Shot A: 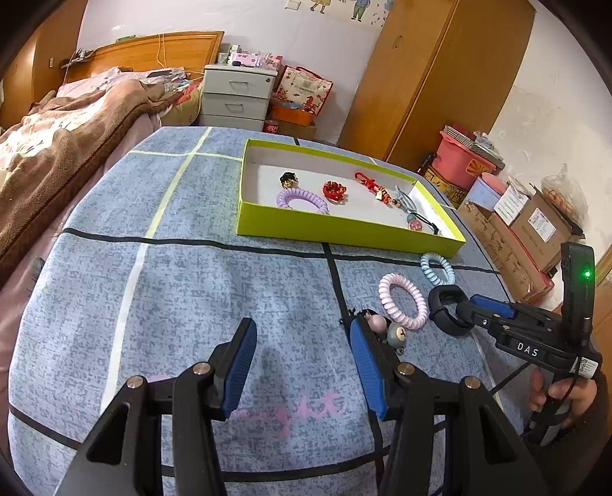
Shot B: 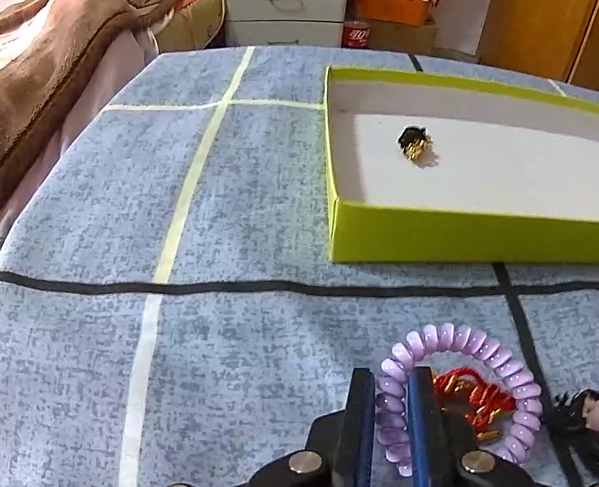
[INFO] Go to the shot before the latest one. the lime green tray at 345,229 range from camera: 20.5 centimetres
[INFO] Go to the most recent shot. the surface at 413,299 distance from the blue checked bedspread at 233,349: 7.7 centimetres
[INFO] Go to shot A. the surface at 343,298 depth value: 18.1 centimetres
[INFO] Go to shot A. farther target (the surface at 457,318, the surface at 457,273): the surface at 457,273
